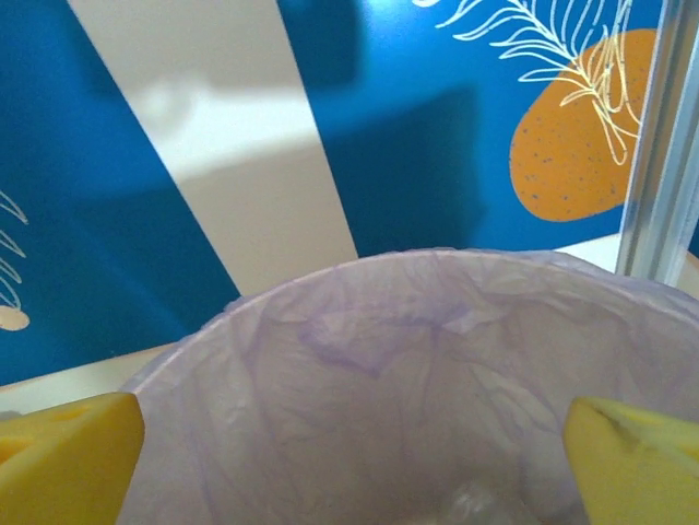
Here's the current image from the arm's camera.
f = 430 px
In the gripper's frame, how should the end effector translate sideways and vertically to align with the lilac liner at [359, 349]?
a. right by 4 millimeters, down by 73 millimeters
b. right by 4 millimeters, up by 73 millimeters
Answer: a
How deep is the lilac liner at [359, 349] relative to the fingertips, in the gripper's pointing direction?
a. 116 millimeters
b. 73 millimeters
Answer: a
